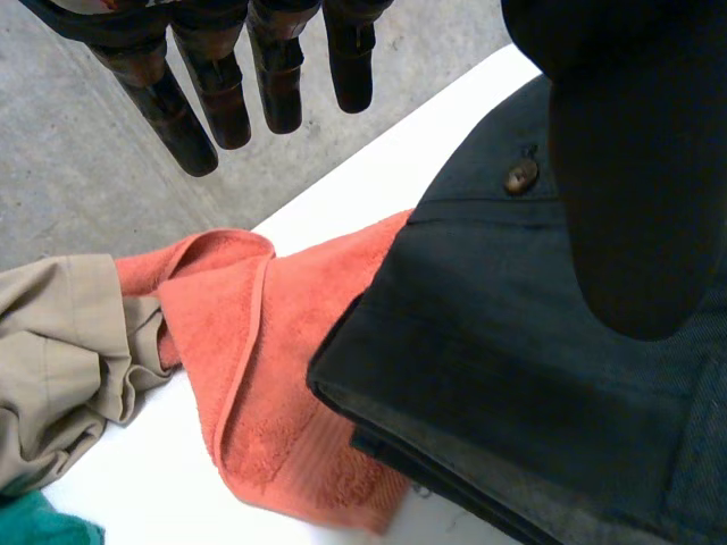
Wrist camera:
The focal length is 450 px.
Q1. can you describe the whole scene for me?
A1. a dark robotic hand hovers over a white surface with several pieces of fabric on it. there's a dark folded garment with a button, an orange terry cloth, a crumpled tan cloth and a bit of green fabric in the corner. a grey concrete-looking floor shows beyond the edge.

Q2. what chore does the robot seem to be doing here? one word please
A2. folding

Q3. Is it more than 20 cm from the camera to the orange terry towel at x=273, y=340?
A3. Yes.

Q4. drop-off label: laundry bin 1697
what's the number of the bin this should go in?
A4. it should go in bin 1697.

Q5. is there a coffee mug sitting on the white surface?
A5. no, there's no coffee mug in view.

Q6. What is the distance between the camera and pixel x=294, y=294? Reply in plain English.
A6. Somewhere near 31.7 cm.

